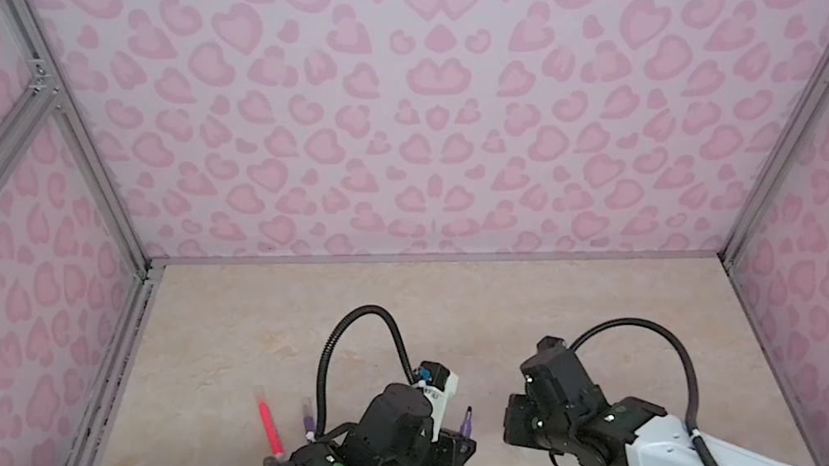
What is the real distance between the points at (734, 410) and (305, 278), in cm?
79.6
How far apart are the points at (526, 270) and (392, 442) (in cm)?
66.5
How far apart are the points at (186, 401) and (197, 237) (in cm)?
36.1
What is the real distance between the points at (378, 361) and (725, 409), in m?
0.580
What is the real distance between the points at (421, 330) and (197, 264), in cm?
47.6
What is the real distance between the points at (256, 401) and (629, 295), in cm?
71.6
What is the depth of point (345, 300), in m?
1.174
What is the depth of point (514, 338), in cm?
110.8
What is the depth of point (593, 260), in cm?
124.4
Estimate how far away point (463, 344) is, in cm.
110.7
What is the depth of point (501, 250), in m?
1.259
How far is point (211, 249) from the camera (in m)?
1.249
